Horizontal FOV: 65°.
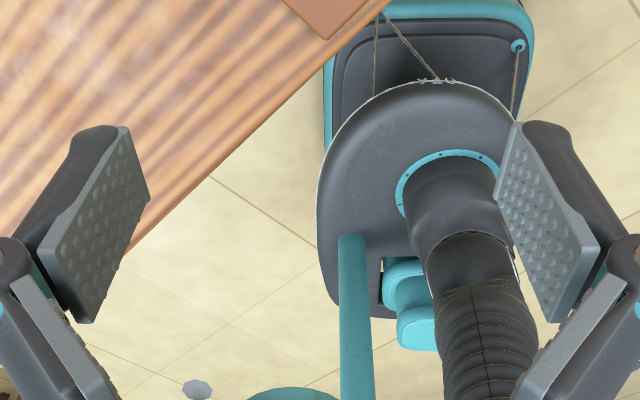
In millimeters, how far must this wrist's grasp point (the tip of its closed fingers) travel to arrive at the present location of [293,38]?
224

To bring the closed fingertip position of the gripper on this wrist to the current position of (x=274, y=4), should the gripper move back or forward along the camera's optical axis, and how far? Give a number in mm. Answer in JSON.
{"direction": "forward", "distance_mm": 187}

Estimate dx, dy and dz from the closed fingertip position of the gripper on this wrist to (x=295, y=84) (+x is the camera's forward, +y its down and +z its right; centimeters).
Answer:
(22.4, -7.2, -1.7)

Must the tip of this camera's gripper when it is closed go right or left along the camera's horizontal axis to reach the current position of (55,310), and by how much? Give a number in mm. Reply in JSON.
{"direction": "left", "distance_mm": 45}

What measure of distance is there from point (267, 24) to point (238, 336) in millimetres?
1692

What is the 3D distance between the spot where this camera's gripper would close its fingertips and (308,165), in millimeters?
1216

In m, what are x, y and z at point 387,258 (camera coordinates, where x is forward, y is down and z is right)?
(0.993, 0.115, 0.133)

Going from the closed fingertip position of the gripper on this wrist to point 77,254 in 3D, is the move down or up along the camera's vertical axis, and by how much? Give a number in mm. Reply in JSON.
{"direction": "down", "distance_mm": 22}

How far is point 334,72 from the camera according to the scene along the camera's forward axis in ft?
3.260

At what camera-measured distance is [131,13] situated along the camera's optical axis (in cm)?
32.8

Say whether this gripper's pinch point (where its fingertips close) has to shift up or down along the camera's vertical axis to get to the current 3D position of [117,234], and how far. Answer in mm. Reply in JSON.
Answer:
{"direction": "down", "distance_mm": 19}

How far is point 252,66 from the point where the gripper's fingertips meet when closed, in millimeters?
235

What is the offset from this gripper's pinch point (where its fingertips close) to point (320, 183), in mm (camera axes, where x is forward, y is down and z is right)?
(719, -17, 1)

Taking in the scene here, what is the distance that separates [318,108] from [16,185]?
871 millimetres

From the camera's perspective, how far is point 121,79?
1.179 ft

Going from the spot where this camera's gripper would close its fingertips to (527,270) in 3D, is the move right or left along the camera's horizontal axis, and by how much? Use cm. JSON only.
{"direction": "right", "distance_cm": 4.9}

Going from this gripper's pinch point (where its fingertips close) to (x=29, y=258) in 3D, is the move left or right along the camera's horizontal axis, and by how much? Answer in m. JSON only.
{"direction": "left", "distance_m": 0.055}

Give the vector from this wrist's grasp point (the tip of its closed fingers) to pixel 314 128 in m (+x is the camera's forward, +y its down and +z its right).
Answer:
(1.135, -0.169, -0.014)

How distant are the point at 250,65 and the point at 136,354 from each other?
6.202ft

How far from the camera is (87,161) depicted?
0.116 m
